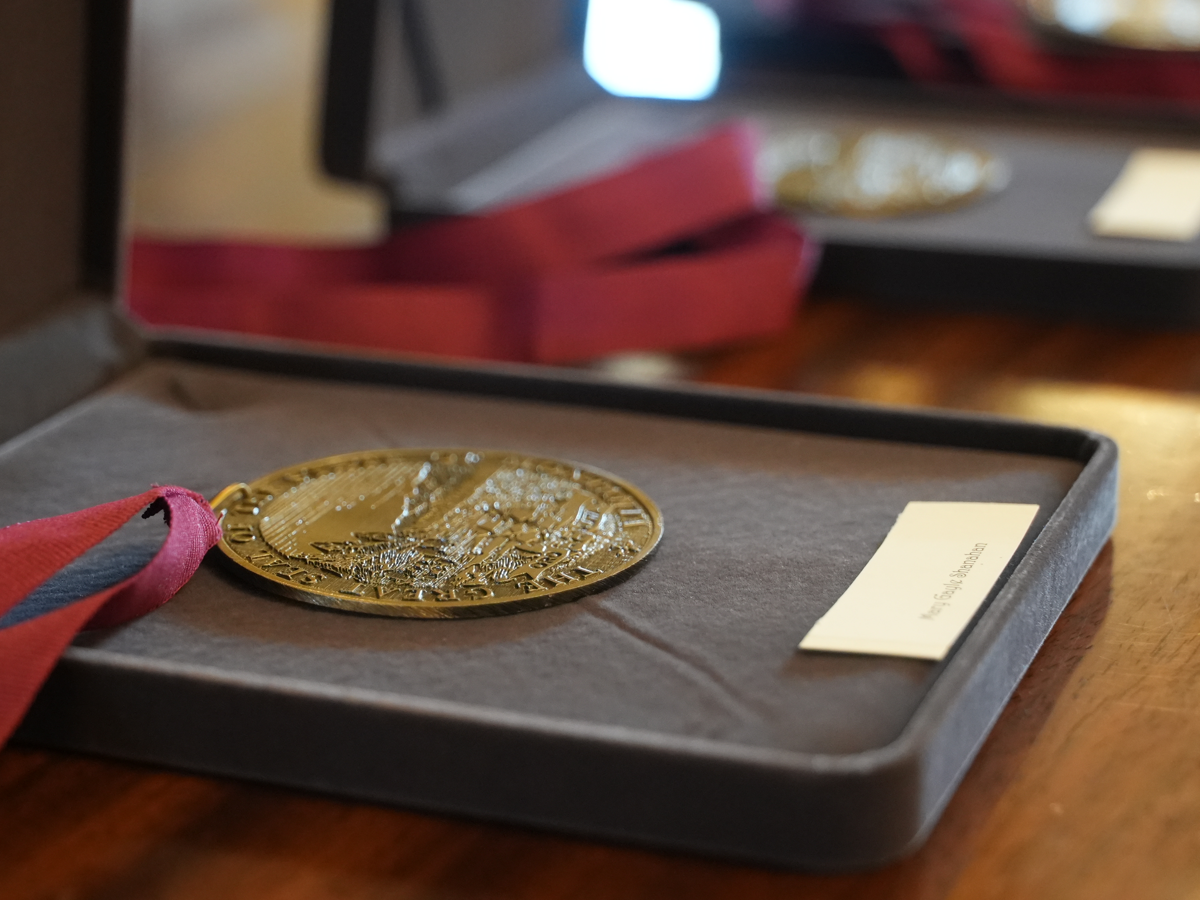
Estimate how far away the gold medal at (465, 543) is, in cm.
45.5
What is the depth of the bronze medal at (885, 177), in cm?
68.8
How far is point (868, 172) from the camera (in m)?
0.686
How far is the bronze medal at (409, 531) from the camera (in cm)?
45.5
